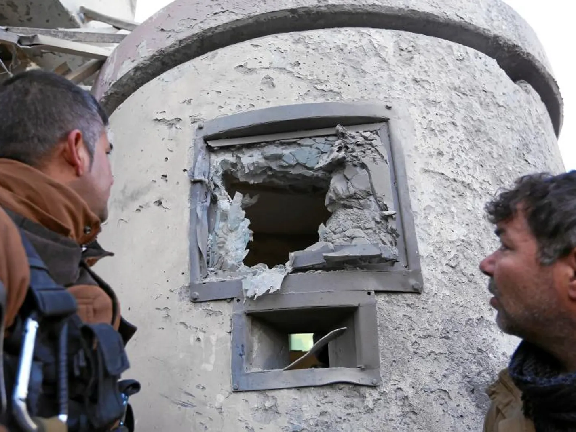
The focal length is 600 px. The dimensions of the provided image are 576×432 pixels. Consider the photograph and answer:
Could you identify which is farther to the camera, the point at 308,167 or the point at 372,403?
the point at 308,167

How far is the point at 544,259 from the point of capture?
1.44m

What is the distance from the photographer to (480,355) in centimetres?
193

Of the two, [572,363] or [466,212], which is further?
[466,212]

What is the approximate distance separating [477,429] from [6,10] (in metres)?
4.31

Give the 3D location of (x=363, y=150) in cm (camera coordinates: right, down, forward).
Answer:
(28, -25, 224)

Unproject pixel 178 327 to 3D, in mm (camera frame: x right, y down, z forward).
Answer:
(-374, 377, 2018)

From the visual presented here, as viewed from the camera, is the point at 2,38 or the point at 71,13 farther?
the point at 71,13

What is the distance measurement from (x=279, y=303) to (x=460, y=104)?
113 cm

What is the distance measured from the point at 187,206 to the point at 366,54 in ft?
3.16

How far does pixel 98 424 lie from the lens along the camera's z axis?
3.92 ft

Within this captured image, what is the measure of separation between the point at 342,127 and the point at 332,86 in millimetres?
192

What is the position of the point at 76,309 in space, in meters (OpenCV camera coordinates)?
(-0.38, 0.17, 1.05)

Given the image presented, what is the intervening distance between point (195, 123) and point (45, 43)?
1307mm

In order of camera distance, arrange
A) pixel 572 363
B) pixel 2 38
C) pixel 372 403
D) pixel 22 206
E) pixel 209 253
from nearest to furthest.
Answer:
pixel 22 206 < pixel 572 363 < pixel 372 403 < pixel 209 253 < pixel 2 38

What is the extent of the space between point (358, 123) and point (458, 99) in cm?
45

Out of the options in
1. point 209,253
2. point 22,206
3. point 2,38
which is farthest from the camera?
point 2,38

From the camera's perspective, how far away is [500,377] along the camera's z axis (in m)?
1.70

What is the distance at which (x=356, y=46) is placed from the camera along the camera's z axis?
248 centimetres

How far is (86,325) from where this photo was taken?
118 cm

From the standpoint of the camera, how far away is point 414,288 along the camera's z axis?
1.97 m

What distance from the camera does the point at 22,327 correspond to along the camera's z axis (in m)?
0.98

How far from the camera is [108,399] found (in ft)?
4.01
